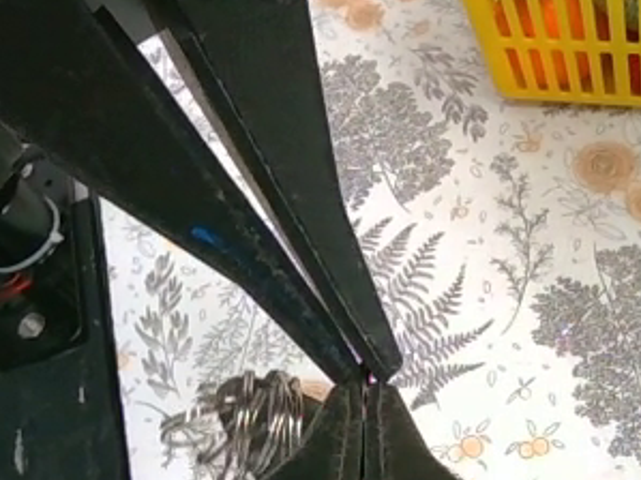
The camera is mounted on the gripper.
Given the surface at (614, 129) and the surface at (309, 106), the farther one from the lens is the surface at (614, 129).
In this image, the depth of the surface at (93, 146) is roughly 110 millimetres.
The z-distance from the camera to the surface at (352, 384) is 145 millimetres.
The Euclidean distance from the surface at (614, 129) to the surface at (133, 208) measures 473 millimetres.
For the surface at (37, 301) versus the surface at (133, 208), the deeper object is the surface at (37, 301).
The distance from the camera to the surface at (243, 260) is 129 millimetres.
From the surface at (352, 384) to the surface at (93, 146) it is 61 millimetres.
